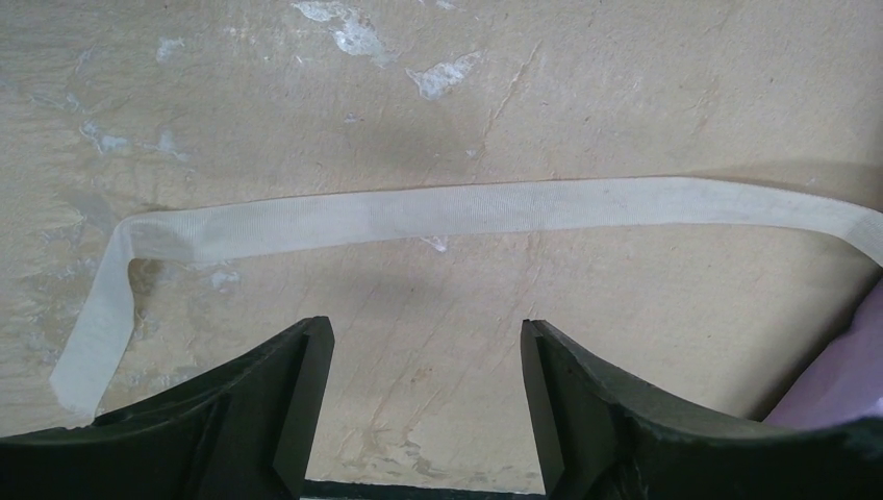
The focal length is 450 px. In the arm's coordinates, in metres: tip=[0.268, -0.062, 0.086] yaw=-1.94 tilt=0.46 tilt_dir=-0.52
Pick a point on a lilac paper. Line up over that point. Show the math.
Lilac paper: pixel (835, 395)
Going straight down, the gripper lands at: (418, 244)
Offset right in the picture ≈ 0.226 m
Offset up in the picture ≈ -0.081 m
Picture right, in the arm's axes = (cos(yaw), sin(yaw)) = (cos(-1.94), sin(-1.94)) = (-0.361, -0.933)
Picture up, in the arm's axes = (-sin(yaw), cos(yaw)) = (0.933, -0.361)
Move = offset right * picture right + offset up * picture up = 0.226 * (-0.361, -0.933) + (-0.081) * (0.933, -0.361) = (-0.157, -0.182) m
Target = tip + move = (0.268, -0.062) + (-0.157, -0.182) = (0.111, -0.244) m
Length of the move = sqrt((-0.157)^2 + (-0.182)^2) = 0.240 m
Lined up to begin with (within 0.02 m)? 0.240 >= 0.02, so no
